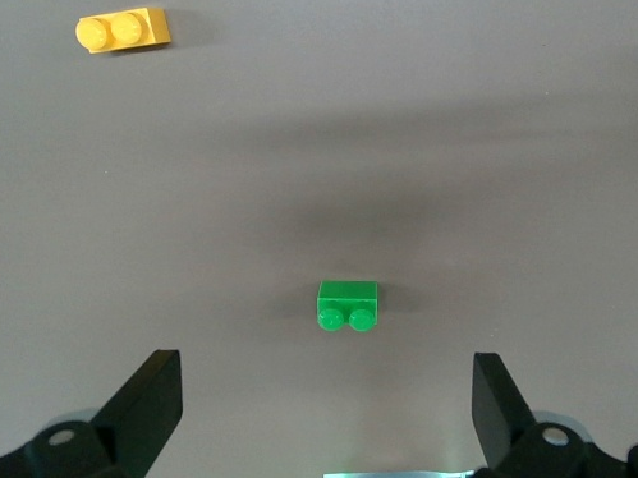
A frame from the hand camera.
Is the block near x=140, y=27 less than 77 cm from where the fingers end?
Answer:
yes
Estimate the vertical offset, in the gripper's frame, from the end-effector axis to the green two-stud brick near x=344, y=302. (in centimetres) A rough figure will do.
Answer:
You'd move 10 cm down.
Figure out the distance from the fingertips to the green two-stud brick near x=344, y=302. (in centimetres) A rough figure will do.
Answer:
The green two-stud brick near x=344, y=302 is 35 cm away.
